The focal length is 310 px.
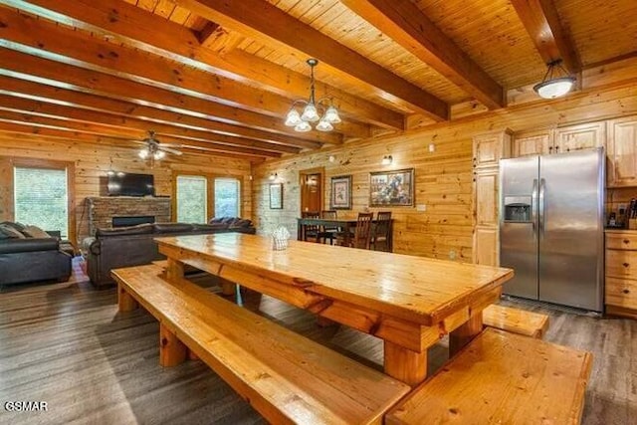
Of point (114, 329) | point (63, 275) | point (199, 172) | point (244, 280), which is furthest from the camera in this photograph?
point (199, 172)

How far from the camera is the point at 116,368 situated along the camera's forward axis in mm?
2150

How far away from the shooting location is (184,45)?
2.76 meters

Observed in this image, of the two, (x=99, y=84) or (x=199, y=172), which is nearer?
(x=99, y=84)

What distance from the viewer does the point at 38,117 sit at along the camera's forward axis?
208 inches

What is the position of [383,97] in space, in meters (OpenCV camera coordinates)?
(0.80, -1.41, 3.84)

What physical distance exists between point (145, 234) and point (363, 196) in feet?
12.9

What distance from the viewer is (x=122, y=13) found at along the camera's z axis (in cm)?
242

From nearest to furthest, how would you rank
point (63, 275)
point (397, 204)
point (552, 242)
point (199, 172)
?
point (552, 242) < point (63, 275) < point (397, 204) < point (199, 172)

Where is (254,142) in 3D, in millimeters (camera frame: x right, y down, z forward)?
(-1475, -1601, 7195)

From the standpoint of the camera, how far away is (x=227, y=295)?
3.60 m

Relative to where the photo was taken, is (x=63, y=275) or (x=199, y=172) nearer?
(x=63, y=275)

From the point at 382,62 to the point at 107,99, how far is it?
12.6 feet

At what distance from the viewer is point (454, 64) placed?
3084 millimetres

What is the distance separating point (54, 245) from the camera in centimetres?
436

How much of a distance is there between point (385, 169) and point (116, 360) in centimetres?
493

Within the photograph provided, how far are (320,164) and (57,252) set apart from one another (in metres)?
5.06

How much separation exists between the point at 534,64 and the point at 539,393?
370cm

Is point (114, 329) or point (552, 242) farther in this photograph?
point (552, 242)

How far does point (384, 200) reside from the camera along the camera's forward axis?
19.4 feet

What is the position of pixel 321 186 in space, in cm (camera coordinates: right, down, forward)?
(8, -60, 731)

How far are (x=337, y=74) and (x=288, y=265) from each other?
2.15 metres

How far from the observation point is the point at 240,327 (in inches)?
72.5
